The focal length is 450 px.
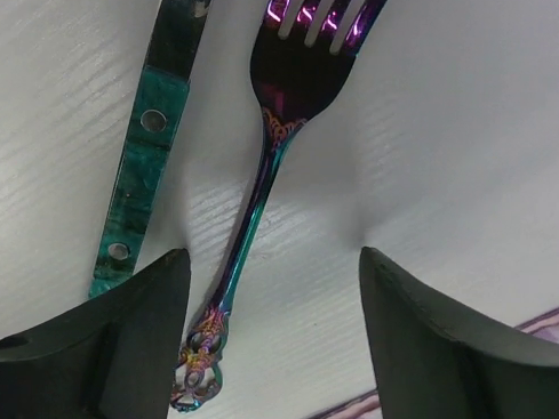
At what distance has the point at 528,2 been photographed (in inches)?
4.51

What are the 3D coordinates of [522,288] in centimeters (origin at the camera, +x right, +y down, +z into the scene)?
(9.2, 3.0, 17.1)

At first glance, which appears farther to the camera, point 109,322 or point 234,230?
point 234,230

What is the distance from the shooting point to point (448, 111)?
0.424ft

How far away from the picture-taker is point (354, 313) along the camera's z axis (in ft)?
0.561

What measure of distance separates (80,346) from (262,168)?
7.5 cm

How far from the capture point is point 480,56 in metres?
0.121

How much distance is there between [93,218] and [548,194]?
0.148 m

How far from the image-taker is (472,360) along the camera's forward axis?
0.066 metres

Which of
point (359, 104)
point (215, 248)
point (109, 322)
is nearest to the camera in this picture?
point (109, 322)

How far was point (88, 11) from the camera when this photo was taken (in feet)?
0.351

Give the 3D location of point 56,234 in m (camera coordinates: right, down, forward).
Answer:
(-0.071, 0.008, 0.141)

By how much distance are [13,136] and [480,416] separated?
0.422 ft

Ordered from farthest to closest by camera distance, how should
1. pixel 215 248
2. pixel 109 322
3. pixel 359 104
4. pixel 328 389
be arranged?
pixel 328 389
pixel 215 248
pixel 359 104
pixel 109 322

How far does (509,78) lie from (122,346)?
121 millimetres

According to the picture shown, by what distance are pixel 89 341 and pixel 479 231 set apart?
129mm

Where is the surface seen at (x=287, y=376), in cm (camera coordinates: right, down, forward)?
(0.3, 7.0, 18.8)

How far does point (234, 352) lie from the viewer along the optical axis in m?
0.178

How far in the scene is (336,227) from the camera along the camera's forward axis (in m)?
0.149

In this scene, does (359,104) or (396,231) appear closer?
(359,104)

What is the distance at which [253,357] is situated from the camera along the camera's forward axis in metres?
0.180

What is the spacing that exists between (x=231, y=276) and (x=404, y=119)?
0.248 ft

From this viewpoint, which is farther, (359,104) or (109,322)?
(359,104)
